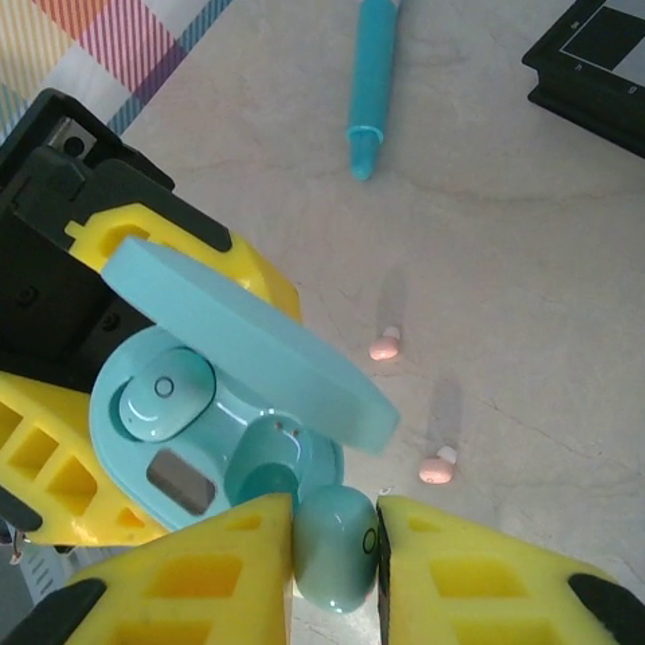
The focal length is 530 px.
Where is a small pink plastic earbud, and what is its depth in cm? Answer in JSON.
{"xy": [384, 348], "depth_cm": 38.1}
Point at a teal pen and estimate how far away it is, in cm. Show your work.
Location: (376, 26)
Edges: (352, 87), (390, 91)
Span in pixels = √((390 − 352)² + (91 − 87)²) = 38 px
Actual span ≈ 3.2 cm
Depth = focal length × actual span ÷ span in pixels = 530 × 3.2 ÷ 38 = 44.6 cm
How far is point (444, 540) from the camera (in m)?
0.072
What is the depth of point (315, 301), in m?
0.430
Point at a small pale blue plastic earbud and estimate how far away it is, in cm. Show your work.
Location: (174, 389)
Edges: (141, 370), (191, 421)
Span in pixels = √((191 − 141)² + (421 − 370)²) = 71 px
Actual span ≈ 1.5 cm
Depth = focal length × actual span ÷ span in pixels = 530 × 1.5 ÷ 71 = 11.2 cm
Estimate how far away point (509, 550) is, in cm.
6.9
